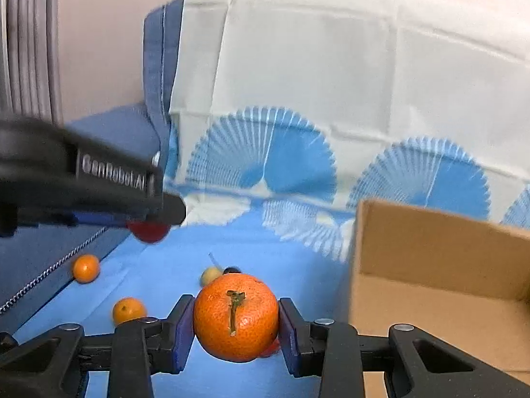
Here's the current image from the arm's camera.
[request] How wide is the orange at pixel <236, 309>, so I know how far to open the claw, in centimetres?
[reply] Around 2.9cm, I'd say.
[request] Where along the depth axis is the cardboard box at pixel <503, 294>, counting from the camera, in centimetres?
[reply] About 37.3cm.
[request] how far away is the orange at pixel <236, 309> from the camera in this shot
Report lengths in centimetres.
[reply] 11.9cm or so.
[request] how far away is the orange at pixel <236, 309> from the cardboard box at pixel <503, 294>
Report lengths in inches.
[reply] Just about 17.4in.
